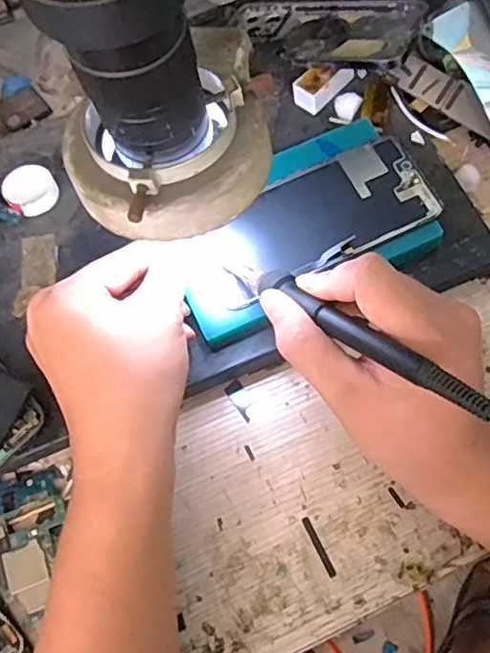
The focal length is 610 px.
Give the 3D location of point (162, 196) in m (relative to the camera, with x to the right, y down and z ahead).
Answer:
(-0.035, -0.056, 0.269)

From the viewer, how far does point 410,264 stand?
1.266ft

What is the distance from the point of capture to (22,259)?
43.2cm

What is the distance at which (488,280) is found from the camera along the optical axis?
40.1 centimetres

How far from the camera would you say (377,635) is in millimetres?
981

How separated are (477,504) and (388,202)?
0.196m

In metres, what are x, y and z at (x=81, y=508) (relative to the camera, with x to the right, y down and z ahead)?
(-0.076, 0.087, 0.297)

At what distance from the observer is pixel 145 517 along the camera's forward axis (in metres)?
0.296

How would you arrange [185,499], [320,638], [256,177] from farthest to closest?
1. [185,499]
2. [320,638]
3. [256,177]

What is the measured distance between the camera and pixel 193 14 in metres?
0.504

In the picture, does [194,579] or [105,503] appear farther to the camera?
[194,579]

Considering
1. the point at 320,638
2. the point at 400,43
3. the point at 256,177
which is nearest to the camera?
the point at 256,177

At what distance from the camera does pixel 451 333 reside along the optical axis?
0.906 ft

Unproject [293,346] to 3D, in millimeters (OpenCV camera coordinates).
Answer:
(25, 10, 300)

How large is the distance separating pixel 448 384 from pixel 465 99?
27.3 cm

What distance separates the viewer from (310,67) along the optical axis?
447mm

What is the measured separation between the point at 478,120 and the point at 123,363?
31.0 centimetres

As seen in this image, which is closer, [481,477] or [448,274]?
[481,477]

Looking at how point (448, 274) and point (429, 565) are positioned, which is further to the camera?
point (448, 274)

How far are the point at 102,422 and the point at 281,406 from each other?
12.9 centimetres

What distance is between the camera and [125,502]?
0.290 meters

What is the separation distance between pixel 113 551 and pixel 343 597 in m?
0.137

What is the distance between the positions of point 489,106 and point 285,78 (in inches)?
6.11
